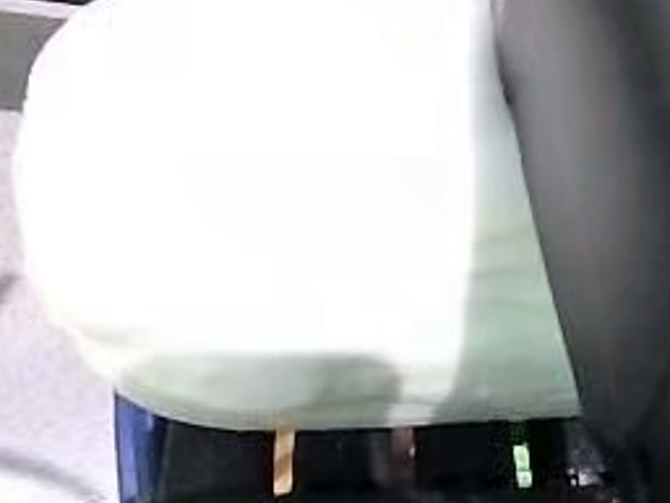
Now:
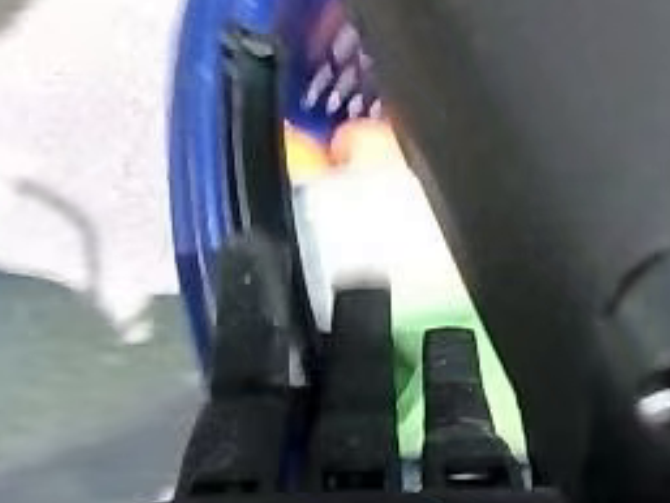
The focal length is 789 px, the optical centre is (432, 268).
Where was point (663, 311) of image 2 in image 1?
moved
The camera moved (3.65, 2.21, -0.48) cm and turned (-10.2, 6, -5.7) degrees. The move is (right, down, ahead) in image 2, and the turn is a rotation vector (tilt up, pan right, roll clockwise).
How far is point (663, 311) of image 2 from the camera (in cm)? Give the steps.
Match in image 1: it moved, so can't triangulate
Estimated depth ≈ 5.3 cm
